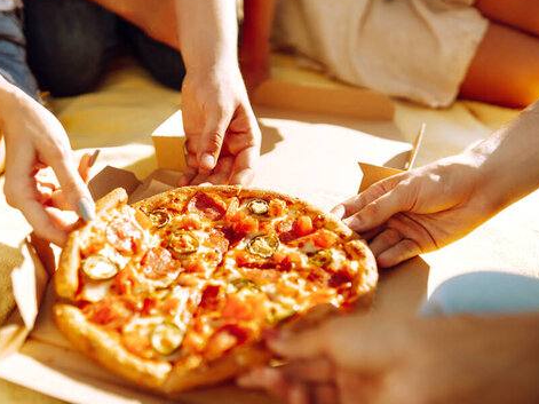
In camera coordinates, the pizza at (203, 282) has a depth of 60.8 cm.
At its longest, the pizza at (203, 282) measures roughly 30.2 cm.
